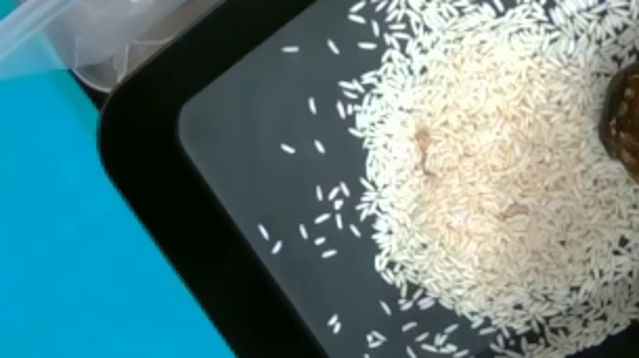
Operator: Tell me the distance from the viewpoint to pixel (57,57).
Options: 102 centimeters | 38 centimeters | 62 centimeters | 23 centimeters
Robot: 23 centimeters
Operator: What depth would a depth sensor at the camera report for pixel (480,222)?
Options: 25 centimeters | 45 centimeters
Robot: 25 centimeters
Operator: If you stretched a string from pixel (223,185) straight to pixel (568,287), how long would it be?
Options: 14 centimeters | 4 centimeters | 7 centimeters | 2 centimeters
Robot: 14 centimeters
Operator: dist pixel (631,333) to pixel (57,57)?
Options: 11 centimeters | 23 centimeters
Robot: 23 centimeters
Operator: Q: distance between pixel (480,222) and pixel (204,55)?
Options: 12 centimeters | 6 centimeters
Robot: 12 centimeters
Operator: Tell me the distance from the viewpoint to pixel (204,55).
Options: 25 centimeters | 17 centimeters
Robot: 25 centimeters
